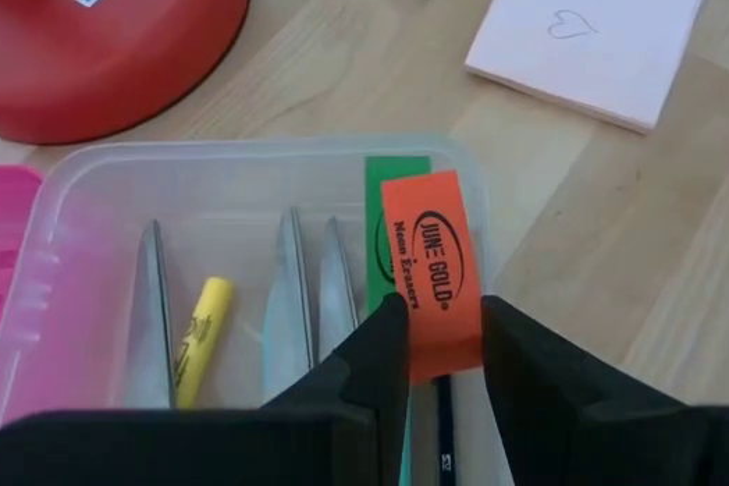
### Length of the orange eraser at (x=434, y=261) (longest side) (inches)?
approximately 1.9 in

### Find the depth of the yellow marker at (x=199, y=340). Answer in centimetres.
approximately 13.8 cm

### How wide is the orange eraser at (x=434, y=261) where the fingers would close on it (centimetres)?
approximately 2.0 cm

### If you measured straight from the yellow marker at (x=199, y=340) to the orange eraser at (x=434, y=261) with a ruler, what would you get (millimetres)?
approximately 81 mm

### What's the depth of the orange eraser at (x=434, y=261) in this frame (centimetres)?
approximately 10.6 cm

